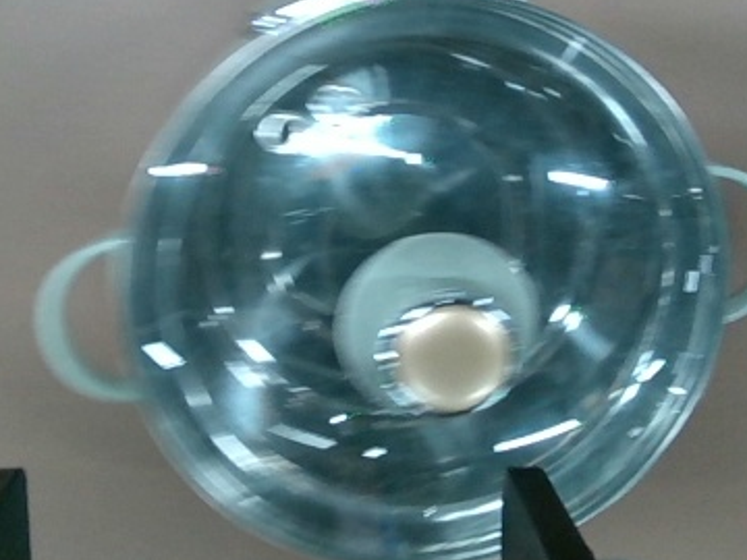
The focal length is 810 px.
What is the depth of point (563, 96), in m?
0.332
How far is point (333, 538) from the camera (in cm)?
34.5
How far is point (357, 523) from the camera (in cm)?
35.1
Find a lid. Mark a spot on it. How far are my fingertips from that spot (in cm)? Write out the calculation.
Where the fingertips would meet: pixel (267, 485), depth ≈ 16.4 cm
Lid: pixel (457, 322), depth ≈ 25.3 cm
Forward = object depth - fingertip depth = 25.3 - 16.4 = 8.9 cm
Right of the fingertips ≈ 5.4 cm
Down from the fingertips ≈ -1.8 cm
Distance = √(forward² + right² + down²) = √(8.9² + 5.4² + (-1.8)²) = 10.6 cm
